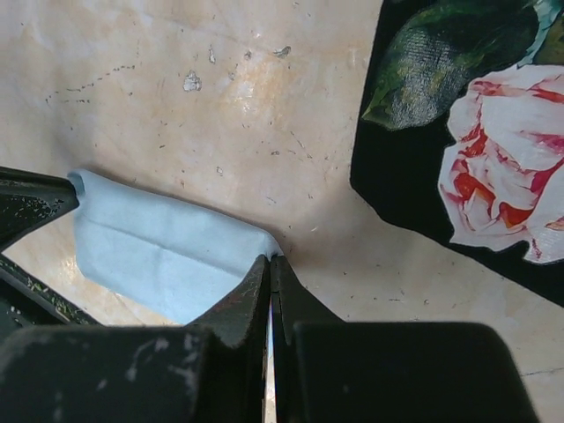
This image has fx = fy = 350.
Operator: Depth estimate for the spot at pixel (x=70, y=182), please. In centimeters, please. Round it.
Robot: 18 cm, roughly.
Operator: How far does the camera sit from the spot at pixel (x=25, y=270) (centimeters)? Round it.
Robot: Looks like 24 cm.
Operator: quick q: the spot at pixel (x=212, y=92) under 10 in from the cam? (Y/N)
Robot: Y
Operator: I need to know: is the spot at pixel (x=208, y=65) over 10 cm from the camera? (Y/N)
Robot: Y
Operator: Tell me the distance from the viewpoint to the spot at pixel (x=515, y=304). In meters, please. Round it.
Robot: 0.12 m from the camera.
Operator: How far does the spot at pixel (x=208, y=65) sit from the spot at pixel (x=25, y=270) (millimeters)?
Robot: Somewhere around 207 mm.
